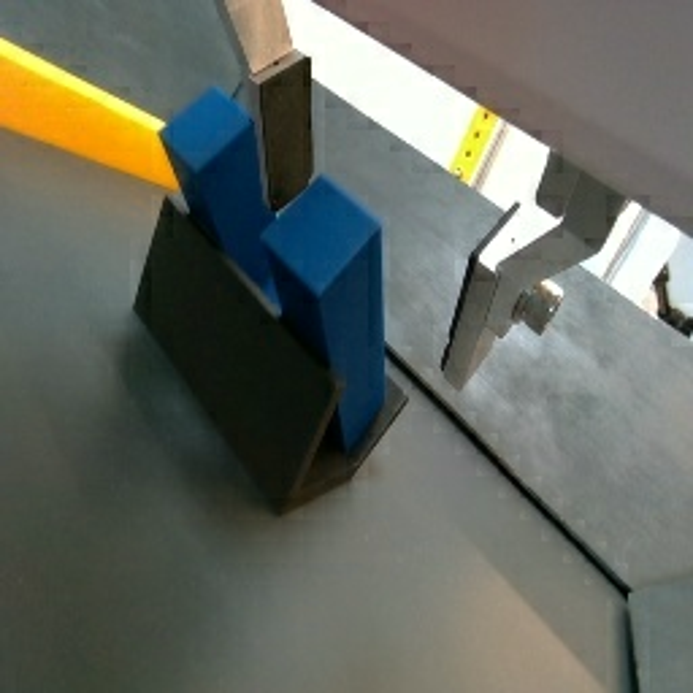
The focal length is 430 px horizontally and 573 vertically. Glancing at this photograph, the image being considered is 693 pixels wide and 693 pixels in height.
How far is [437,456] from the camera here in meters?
0.299

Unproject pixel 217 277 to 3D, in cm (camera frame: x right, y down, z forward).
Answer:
(-5.3, -2.4, 18.5)

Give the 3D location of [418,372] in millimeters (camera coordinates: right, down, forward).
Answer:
(72, 15, 385)

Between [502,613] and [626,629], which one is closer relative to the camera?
[502,613]

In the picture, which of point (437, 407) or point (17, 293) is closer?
point (17, 293)

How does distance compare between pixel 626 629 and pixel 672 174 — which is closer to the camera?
pixel 672 174

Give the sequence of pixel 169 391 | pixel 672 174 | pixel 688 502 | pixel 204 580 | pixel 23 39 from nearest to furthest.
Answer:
pixel 672 174
pixel 204 580
pixel 169 391
pixel 688 502
pixel 23 39

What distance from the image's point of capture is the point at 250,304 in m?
0.175

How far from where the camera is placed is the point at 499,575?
0.229m

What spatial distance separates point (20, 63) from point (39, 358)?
0.222 metres

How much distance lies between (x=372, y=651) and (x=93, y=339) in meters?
0.148

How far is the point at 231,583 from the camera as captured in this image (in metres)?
0.135

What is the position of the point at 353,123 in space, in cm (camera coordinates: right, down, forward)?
(1.9, -21.7, 54.1)

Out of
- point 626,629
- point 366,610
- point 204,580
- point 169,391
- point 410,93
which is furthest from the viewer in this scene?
point 410,93

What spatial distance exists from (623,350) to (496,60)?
0.390 m

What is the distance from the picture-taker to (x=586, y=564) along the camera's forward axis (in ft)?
1.002

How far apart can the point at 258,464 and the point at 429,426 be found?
0.614 feet

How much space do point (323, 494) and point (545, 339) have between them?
0.931 ft

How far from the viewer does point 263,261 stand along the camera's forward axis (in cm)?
21.3

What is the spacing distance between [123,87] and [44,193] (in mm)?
241

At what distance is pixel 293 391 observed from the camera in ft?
0.537

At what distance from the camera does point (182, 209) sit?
201 mm

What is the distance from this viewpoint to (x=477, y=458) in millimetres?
338
